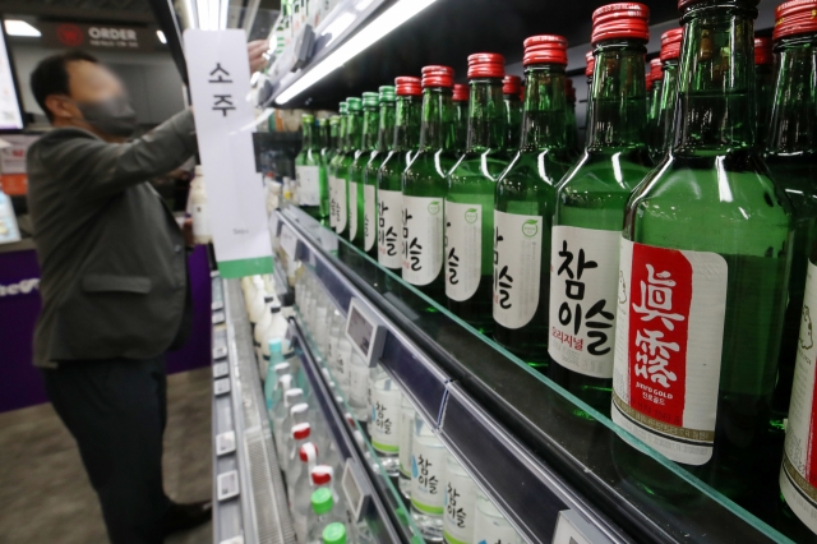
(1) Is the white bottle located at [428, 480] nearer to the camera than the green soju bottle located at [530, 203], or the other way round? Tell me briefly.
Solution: The green soju bottle, it seems.
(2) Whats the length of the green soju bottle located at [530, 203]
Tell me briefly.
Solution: Approximately 21.7 cm.
